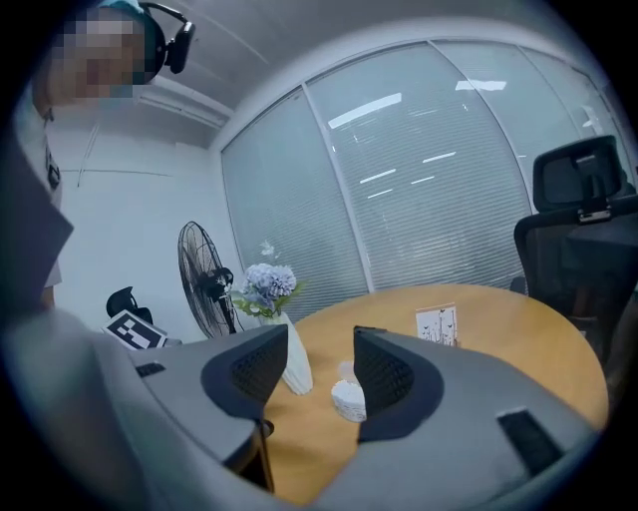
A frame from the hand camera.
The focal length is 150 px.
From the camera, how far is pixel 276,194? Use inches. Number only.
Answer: 41.2
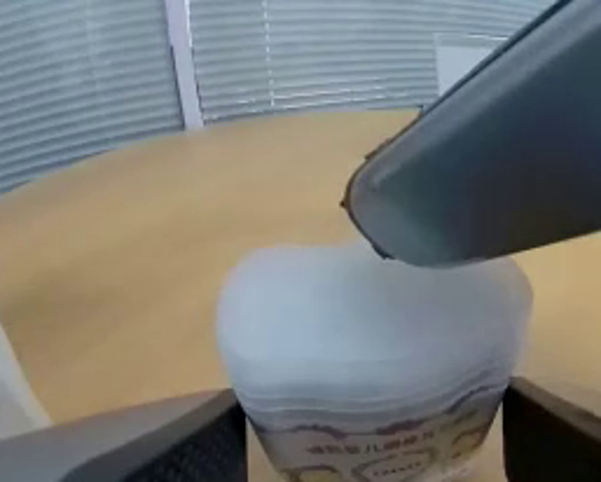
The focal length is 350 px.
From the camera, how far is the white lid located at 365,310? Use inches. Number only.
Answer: 2.7
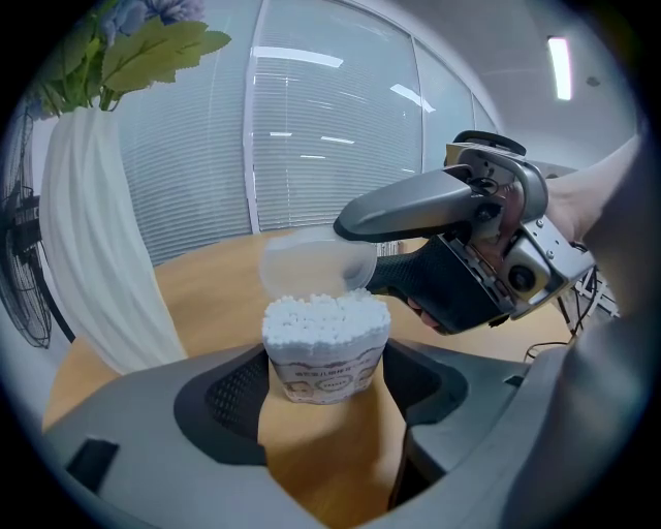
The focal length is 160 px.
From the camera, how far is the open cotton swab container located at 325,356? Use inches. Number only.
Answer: 2.4
